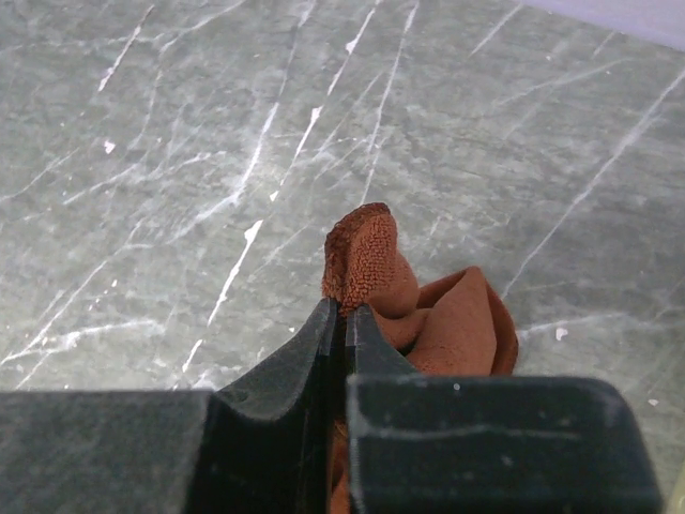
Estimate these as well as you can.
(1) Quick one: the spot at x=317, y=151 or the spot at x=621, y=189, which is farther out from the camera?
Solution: The spot at x=317, y=151 is further.
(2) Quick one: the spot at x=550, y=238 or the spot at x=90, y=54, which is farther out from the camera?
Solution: The spot at x=90, y=54 is further.
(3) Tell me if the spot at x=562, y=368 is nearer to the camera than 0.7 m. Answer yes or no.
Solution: yes
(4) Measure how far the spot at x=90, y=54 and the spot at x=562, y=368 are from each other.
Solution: approx 0.534 m
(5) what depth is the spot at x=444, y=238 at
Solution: Looks like 0.371 m.
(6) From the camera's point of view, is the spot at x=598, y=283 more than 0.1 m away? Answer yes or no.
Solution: yes
